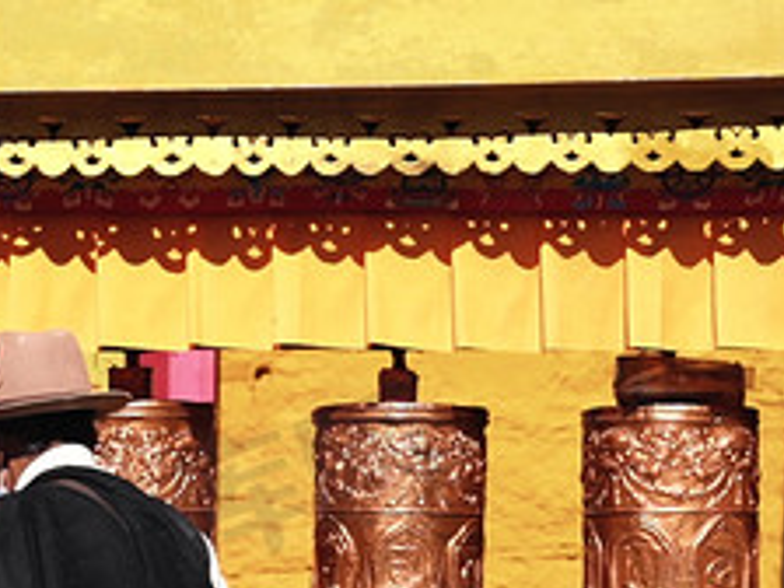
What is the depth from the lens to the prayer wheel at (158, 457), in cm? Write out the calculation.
Edges: (213, 359), (213, 538)
Physical size across the view: about 34.8 cm
Size in the image = 538 - 359 = 179 px
Focal length: about 2410 px
Depth = focal length * physical size / size in the image = 2410 * 34.8 / 179 = 468.5 cm
